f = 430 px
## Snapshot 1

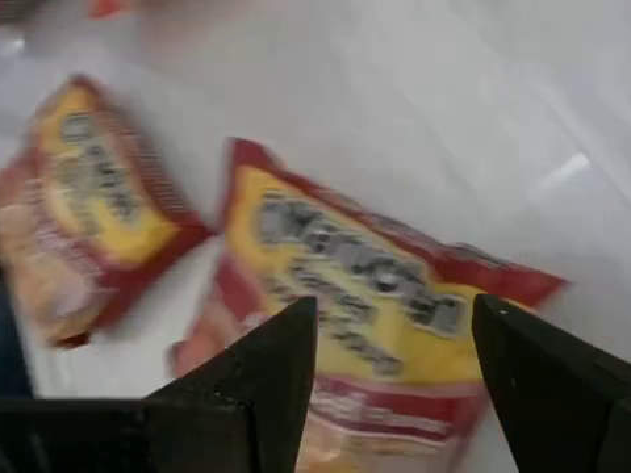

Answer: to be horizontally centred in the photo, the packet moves right.
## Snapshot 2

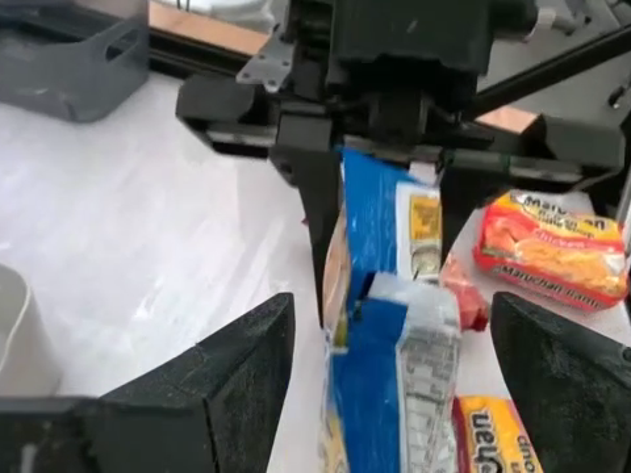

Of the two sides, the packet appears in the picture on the right.
